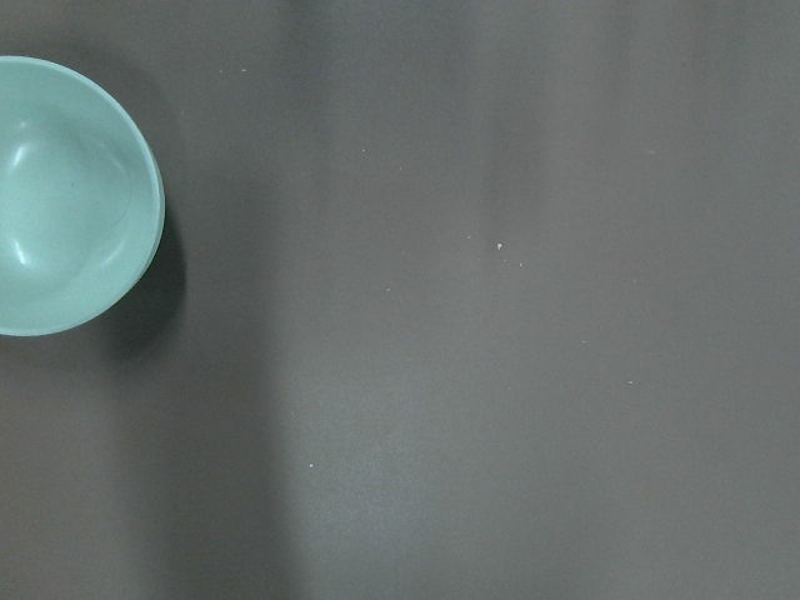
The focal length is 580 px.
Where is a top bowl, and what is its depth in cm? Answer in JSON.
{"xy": [81, 190], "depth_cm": 33.3}
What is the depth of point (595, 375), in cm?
36.9
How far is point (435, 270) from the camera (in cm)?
35.6
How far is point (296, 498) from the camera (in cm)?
36.1
